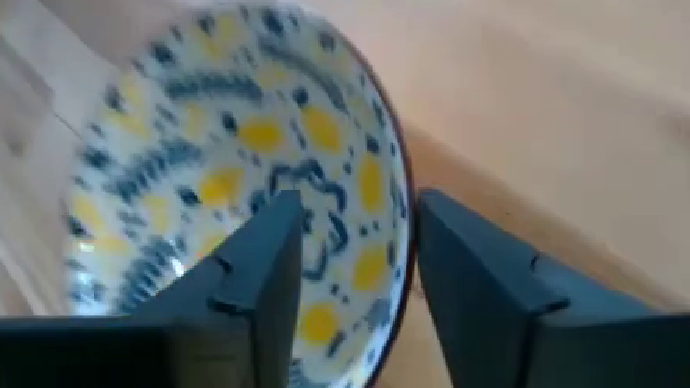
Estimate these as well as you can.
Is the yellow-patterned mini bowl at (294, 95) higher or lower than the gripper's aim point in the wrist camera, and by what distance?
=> Up 14 mm
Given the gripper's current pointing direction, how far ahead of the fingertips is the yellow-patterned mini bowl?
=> 35 mm
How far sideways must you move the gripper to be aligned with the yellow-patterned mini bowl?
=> Left 16 mm
